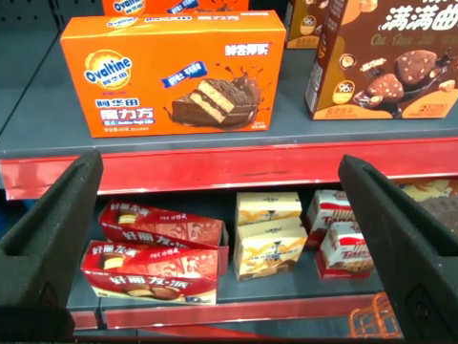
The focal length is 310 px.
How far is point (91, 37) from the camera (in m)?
0.23
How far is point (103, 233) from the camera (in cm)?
67.5
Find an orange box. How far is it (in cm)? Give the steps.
Pixel: (174, 71)
Endpoints: (71, 77), (280, 68)
Size in pixels = sqrt((280 - 71)**2 + (77 - 68)**2) = 209 px
True size ~ 17.0 cm
Depth = focal length * true size / size in pixels = 310 * 17.0 / 209 = 25.2 cm
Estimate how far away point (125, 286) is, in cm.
57.4
